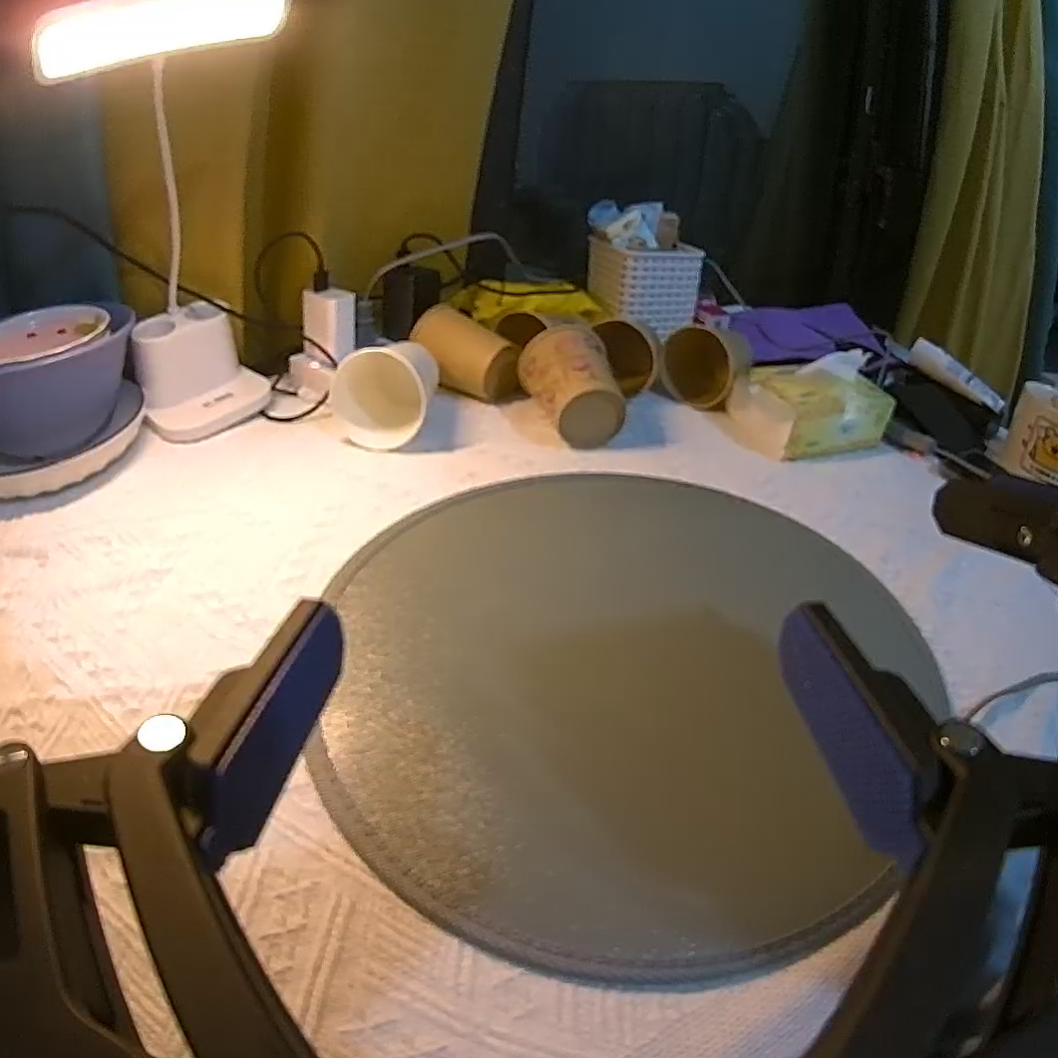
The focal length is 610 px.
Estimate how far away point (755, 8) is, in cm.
80.2
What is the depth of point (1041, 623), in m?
0.295
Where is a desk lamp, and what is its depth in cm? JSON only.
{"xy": [197, 390], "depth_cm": 42.7}
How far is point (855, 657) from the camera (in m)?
0.091
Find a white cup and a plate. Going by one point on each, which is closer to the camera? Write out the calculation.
White cup: at (380, 394), depth ≈ 41.3 cm
Plate: at (31, 475), depth ≈ 28.3 cm
Comparison: 28.3 < 41.3
Closer to the camera: plate
